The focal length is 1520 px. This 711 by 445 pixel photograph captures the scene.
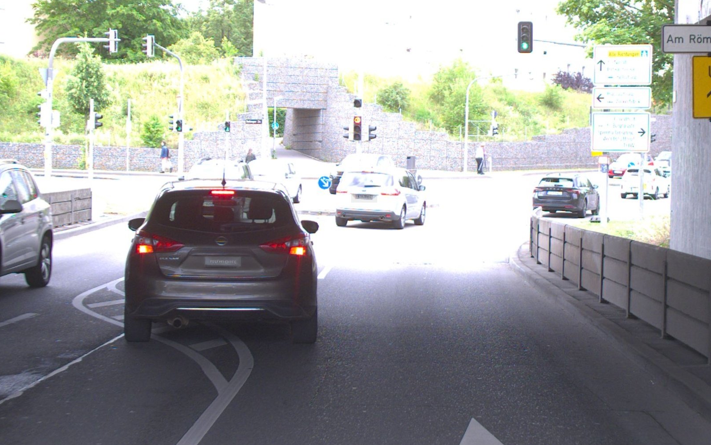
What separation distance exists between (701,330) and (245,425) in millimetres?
4876

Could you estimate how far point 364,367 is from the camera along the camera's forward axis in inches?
505

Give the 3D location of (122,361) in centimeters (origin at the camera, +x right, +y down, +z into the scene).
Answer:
(-195, 116, 1274)

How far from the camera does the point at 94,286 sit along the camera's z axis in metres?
20.9

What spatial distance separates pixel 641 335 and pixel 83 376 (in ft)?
18.0

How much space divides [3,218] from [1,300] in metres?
1.01

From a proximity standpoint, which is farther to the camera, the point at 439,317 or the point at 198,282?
the point at 439,317

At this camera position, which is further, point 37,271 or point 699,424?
point 37,271

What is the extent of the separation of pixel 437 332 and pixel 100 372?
467 centimetres

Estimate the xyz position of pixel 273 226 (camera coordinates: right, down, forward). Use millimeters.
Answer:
(-713, 34, 13265)

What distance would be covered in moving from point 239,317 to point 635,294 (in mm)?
5405

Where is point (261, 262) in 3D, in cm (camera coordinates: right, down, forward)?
(-81, 34, 1300)

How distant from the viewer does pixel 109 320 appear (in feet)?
53.6

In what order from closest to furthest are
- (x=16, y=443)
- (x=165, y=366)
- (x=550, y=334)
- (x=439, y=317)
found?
(x=16, y=443), (x=165, y=366), (x=550, y=334), (x=439, y=317)

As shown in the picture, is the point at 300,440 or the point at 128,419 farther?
the point at 128,419

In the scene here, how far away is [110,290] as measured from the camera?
1997 centimetres

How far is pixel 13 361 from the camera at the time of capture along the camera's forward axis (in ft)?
41.3

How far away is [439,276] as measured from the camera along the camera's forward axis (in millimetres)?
24966

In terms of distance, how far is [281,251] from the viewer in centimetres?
1310

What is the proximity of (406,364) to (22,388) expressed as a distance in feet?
11.2

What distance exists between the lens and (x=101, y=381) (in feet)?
37.5

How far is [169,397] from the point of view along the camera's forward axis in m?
10.7

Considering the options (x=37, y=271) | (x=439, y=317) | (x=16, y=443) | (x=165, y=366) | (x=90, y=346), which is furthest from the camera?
(x=37, y=271)
